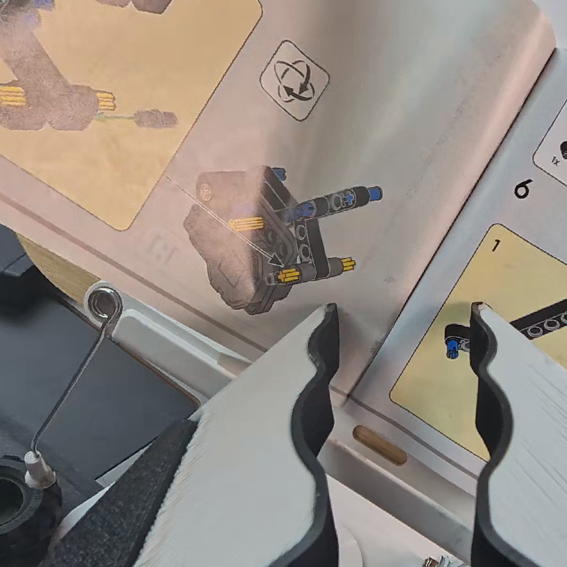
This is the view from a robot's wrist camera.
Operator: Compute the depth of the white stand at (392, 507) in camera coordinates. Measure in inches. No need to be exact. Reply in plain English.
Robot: The estimated depth of the white stand at (392, 507) from the camera is 5 inches.
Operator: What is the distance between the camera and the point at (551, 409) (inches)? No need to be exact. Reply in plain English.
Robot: The distance from the camera to the point at (551, 409) is 3 inches.
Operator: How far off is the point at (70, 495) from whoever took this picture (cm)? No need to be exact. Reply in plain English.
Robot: The point at (70, 495) appears at a camera distance of 29 centimetres.
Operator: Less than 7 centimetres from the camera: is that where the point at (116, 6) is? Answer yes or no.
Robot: No
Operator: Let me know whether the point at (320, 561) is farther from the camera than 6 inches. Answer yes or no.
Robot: No
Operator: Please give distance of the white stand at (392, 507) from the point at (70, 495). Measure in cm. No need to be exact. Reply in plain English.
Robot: The white stand at (392, 507) and the point at (70, 495) are 22 centimetres apart.
